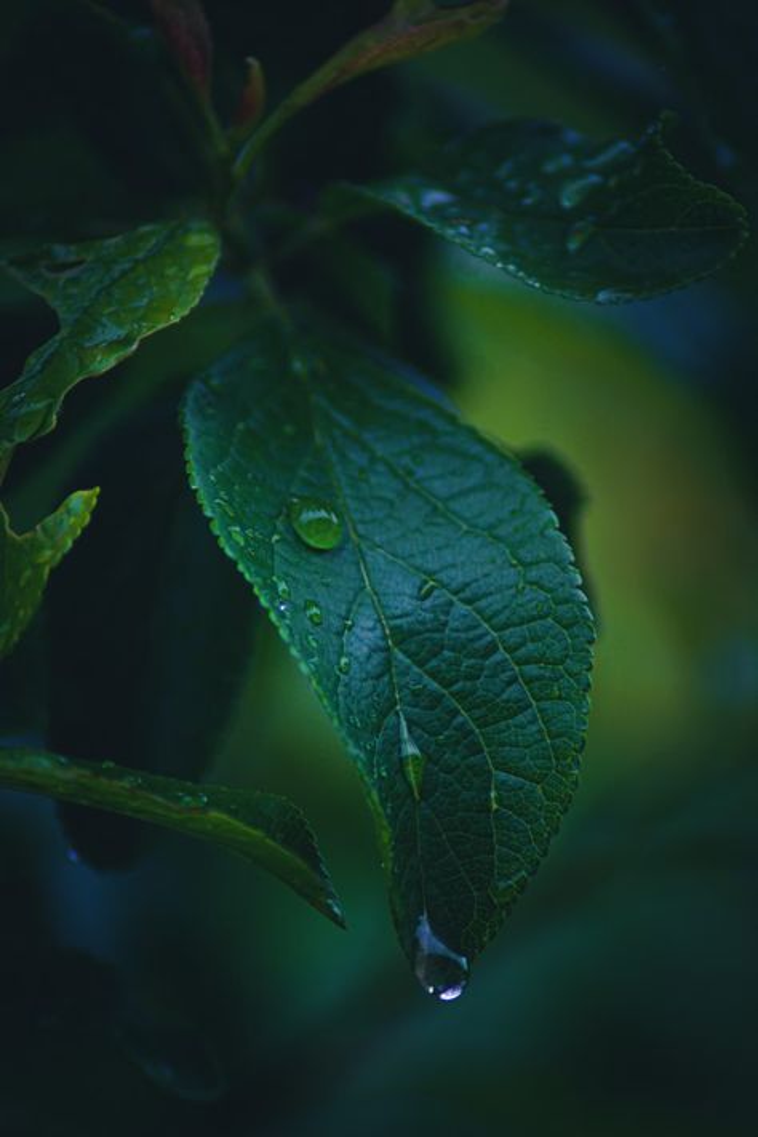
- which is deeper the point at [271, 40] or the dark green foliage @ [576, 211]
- The point at [271, 40].
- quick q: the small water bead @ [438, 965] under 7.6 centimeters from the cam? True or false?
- False.
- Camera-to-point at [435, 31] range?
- 19.2 centimeters.
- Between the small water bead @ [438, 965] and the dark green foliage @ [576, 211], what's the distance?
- 7.9 centimeters.
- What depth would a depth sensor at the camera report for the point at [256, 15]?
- 23.2 centimeters.
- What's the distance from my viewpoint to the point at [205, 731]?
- 21.8 centimeters.
